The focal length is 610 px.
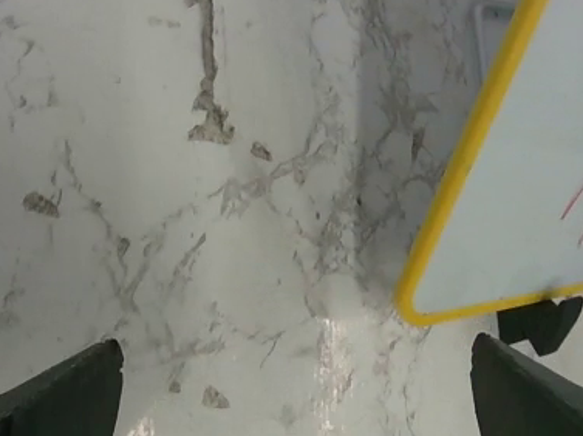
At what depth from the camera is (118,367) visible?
0.473 feet

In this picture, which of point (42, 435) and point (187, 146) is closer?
point (42, 435)

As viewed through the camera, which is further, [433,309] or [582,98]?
[433,309]

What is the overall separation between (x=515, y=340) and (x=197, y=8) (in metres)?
0.203

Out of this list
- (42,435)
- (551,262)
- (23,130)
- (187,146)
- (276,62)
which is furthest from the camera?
(551,262)

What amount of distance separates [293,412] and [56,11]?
158 mm

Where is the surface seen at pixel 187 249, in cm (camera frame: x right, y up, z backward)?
(-3.6, -1.1, -20.9)

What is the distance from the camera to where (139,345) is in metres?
0.196

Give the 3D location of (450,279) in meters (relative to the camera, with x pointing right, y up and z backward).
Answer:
(0.059, -0.023, -0.223)

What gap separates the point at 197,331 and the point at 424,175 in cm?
12.8

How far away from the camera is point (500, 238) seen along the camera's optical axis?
0.226 meters

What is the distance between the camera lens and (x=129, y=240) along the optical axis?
7.80 inches

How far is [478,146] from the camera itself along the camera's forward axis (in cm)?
19.1

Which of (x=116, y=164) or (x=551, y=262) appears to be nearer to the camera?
(x=116, y=164)

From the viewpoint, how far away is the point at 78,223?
19.0 cm

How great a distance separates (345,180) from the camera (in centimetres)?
24.9

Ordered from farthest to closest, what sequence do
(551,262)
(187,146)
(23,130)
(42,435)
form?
(551,262)
(187,146)
(23,130)
(42,435)

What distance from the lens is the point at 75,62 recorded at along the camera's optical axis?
19.5 centimetres

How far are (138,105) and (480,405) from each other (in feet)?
0.463

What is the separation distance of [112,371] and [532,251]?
17.6cm

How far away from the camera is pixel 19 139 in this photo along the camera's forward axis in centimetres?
18.3

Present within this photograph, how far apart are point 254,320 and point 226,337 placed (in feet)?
0.041

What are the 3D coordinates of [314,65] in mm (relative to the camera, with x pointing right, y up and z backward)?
(9, 60, -246)
